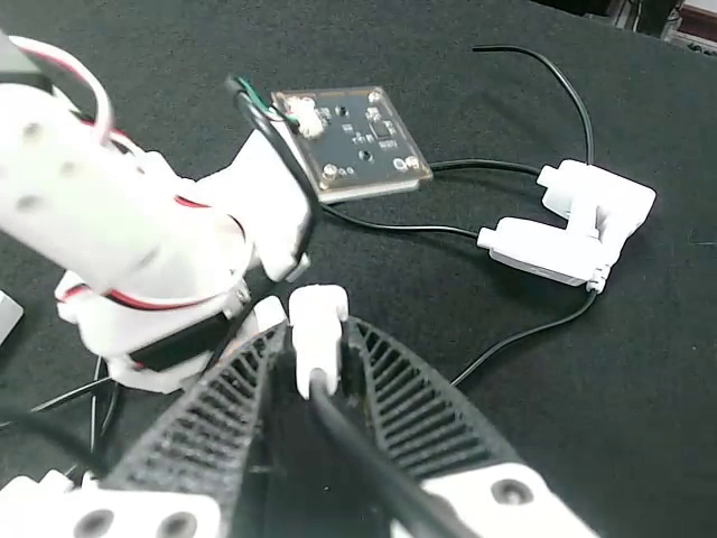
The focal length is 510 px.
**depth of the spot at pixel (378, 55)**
I'd say 0.348 m.

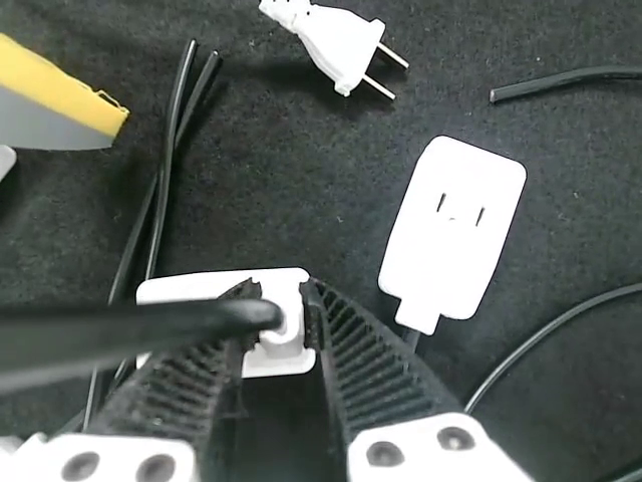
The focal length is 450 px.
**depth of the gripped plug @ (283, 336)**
I'd say 0.120 m.

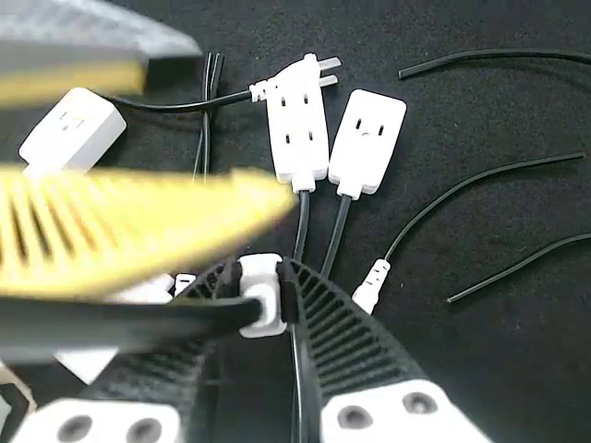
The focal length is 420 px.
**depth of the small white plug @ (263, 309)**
I'd say 0.122 m.

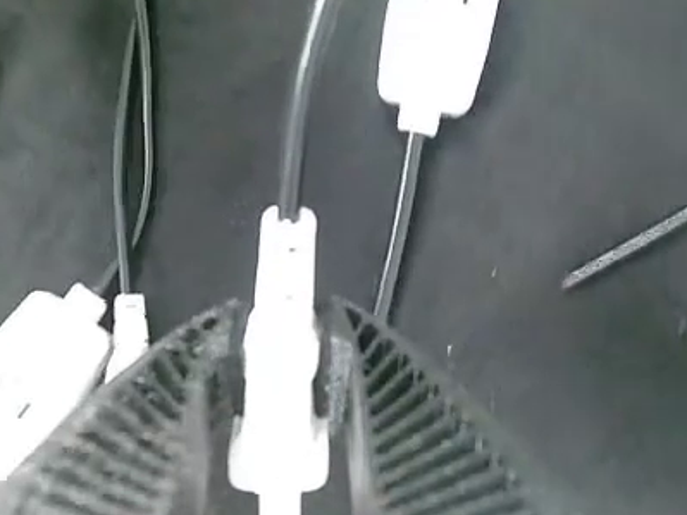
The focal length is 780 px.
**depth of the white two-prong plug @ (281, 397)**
I'd say 0.124 m.

